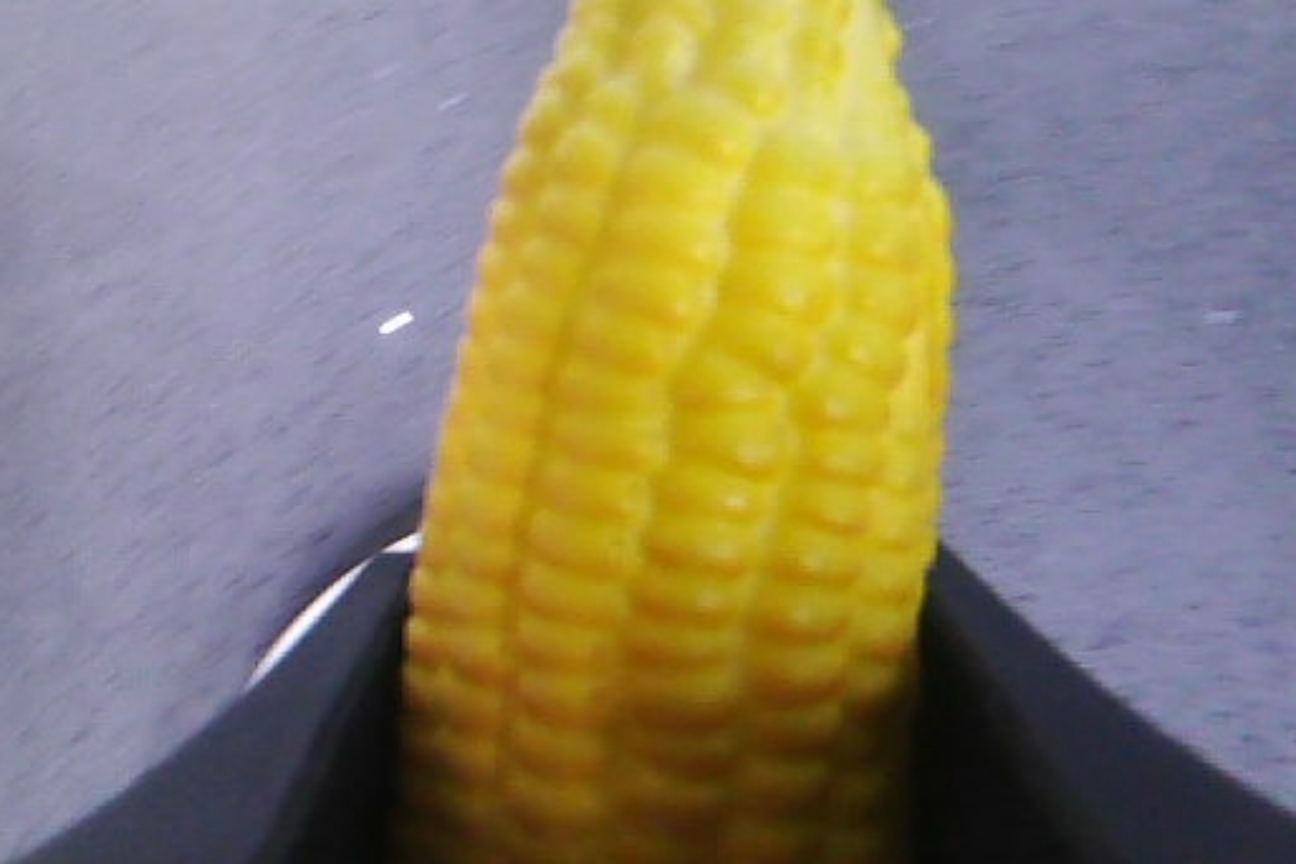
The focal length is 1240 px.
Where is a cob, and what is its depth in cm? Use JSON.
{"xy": [685, 488], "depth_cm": 8.7}
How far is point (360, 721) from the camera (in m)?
0.09
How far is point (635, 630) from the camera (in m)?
0.09
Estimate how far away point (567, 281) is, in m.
0.09
